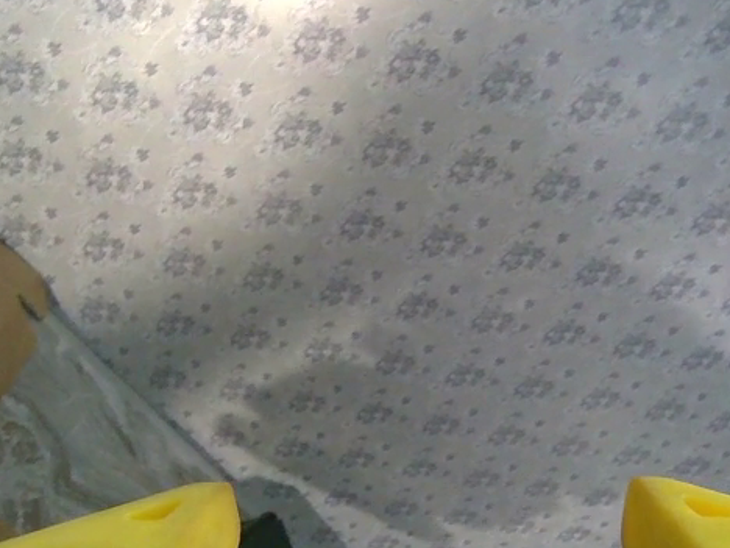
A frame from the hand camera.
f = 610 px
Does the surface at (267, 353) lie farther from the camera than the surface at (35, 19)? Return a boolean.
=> true
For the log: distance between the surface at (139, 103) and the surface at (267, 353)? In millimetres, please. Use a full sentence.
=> Between the surface at (139, 103) and the surface at (267, 353), the distance is 310 mm.
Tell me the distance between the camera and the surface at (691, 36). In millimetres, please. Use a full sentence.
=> In camera coordinates, the surface at (691, 36) has a depth of 520 mm.
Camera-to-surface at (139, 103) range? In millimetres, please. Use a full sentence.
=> In camera coordinates, the surface at (139, 103) has a depth of 602 mm.
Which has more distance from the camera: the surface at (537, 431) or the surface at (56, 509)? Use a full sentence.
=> Of the surface at (56, 509) and the surface at (537, 431), the more distant from the viewpoint is the surface at (537, 431).
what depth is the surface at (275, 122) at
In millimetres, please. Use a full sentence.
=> The surface at (275, 122) has a depth from the camera of 597 mm.
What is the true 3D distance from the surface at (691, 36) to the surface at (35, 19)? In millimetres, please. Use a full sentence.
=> The straight-line distance between the surface at (691, 36) and the surface at (35, 19) is 586 mm.
